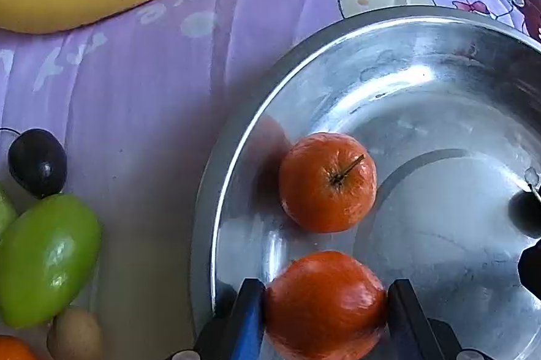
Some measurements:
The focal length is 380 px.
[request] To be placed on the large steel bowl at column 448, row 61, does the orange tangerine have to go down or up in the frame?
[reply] up
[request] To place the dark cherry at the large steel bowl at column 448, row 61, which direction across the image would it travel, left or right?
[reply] right
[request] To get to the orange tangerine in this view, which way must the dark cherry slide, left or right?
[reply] right
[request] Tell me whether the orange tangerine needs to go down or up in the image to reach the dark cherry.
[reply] up
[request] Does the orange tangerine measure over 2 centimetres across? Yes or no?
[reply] Yes.
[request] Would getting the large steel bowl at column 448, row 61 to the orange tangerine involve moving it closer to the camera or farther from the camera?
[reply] closer
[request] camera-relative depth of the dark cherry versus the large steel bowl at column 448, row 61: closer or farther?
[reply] closer
